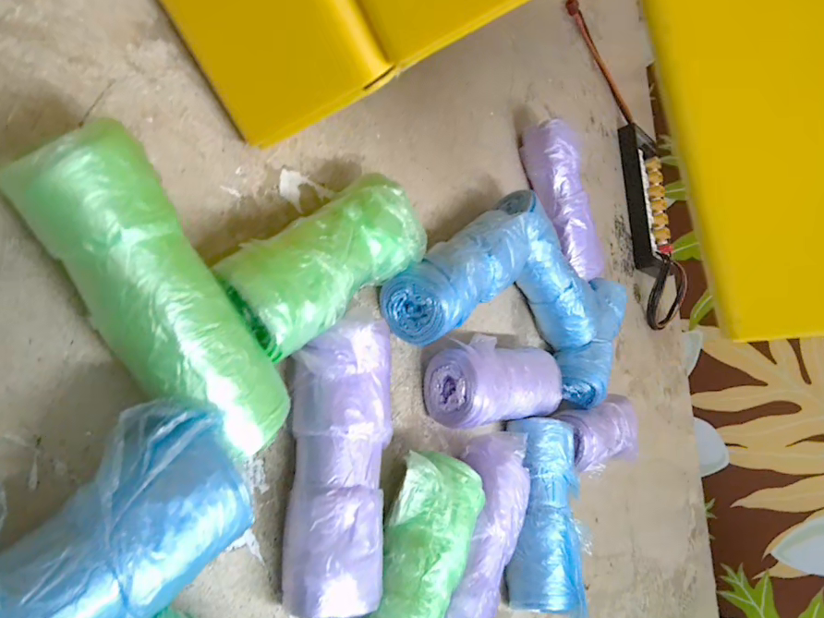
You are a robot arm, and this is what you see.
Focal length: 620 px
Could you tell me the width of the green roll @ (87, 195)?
0.035 metres
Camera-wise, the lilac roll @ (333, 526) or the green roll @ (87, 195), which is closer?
The green roll
